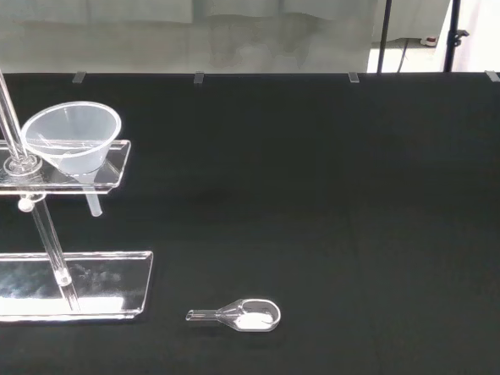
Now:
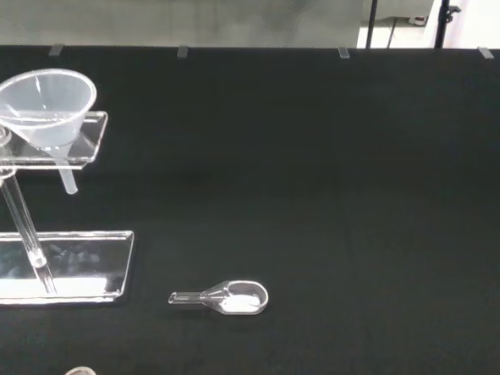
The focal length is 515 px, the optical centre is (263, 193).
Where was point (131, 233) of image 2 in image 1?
[150, 253]
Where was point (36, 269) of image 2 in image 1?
[62, 287]
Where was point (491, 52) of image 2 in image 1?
[498, 75]
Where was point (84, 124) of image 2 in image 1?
[109, 151]
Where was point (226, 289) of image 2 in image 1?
[240, 307]
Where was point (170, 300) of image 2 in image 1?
[187, 318]
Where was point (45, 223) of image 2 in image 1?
[71, 243]
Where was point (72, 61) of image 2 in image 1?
[95, 88]
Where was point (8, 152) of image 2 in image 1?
[40, 179]
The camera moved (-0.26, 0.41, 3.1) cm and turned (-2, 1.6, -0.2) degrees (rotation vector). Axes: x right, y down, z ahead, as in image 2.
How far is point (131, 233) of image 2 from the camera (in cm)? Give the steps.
Match in image 1: (150, 253)
Lens distortion: small
Without the rotation = (150, 253) rotated by (2, -1.6, 0.2) degrees = (135, 235)
Shift in x = 135 - 131 = 4 px, too small to triangulate
Depth ≈ 63.4 cm
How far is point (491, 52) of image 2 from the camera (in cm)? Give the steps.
Match in image 1: (498, 75)
Lens distortion: small
Without the rotation = (498, 75) rotated by (2, -1.6, 0.2) degrees = (483, 58)
Shift in x = 483 - 491 = -8 px, too small to triangulate
Depth ≈ 103.8 cm
